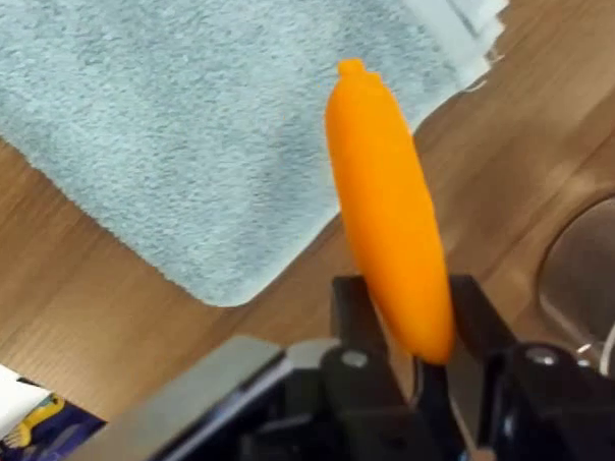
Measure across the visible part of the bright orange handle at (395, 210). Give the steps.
Real size: about 1.9 cm
Endpoints: (343, 223), (432, 202)
Size in the image = sqrt((432 - 343)^2 + (223 - 202)^2) = 91 px
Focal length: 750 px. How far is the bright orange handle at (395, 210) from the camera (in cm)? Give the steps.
Depth = focal length * real size / size in the image = 750 * 1.9 / 91 = 15.7 cm
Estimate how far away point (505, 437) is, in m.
0.125
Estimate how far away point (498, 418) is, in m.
0.128
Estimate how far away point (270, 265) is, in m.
0.313
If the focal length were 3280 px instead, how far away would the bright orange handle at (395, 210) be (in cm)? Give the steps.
Depth = focal length * real size / size in the image = 3280 * 1.9 / 91 = 68.5 cm
